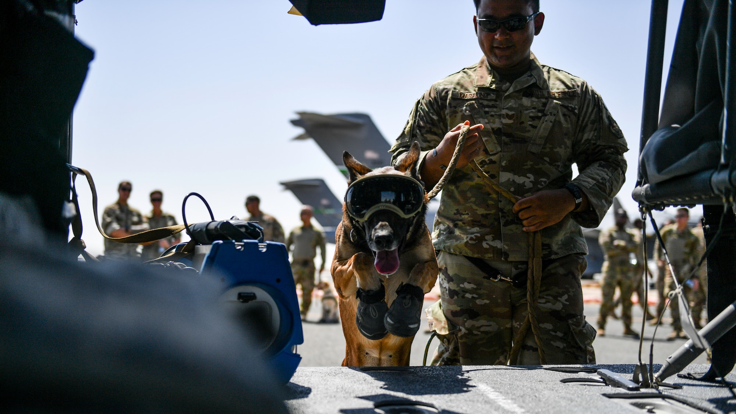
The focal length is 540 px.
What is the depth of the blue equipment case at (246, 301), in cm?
147.2
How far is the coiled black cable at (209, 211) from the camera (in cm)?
182.1
